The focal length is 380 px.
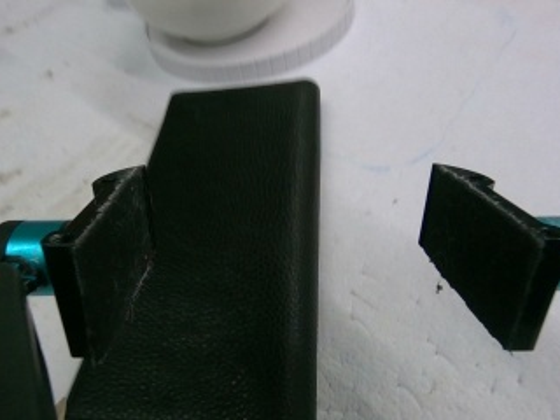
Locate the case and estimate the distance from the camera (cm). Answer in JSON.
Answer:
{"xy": [237, 254], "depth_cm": 16.0}

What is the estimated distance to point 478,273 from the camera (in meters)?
0.09

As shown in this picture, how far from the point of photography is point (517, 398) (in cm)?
13.6

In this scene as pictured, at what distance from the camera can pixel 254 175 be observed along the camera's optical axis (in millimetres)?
184

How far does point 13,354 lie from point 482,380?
14.8cm

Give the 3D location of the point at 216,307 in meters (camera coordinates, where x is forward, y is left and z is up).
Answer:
(0.148, 0.025, -0.038)

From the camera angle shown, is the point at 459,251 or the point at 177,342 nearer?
the point at 459,251

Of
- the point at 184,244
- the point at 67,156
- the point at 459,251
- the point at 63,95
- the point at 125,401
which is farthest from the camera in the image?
the point at 63,95

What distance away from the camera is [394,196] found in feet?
0.63

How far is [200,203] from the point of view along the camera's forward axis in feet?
0.59

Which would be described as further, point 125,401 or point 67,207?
point 67,207

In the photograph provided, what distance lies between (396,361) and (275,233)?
68 mm

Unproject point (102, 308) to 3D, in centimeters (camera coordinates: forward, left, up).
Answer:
(7.6, 3.6, -2.0)

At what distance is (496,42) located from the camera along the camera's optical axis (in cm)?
25.2

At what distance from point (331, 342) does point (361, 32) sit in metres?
0.22

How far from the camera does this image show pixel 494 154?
0.653ft

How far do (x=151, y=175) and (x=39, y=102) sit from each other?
16.2 centimetres

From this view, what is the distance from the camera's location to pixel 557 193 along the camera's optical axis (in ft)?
0.60
